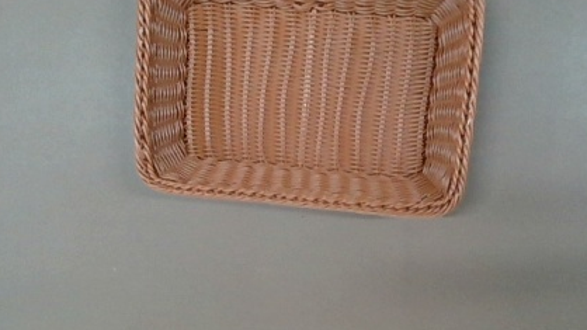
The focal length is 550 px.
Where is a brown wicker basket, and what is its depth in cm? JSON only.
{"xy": [308, 82], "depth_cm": 60.5}
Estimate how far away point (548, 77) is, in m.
0.591
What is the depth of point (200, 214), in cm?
63.8
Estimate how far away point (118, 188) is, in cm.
63.8
